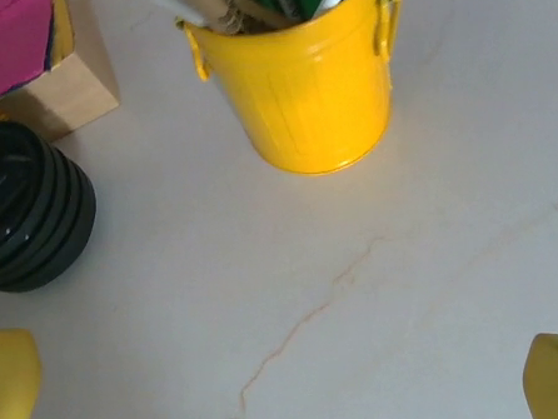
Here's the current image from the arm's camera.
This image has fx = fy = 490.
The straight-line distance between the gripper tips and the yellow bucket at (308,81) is fifteen centimetres.
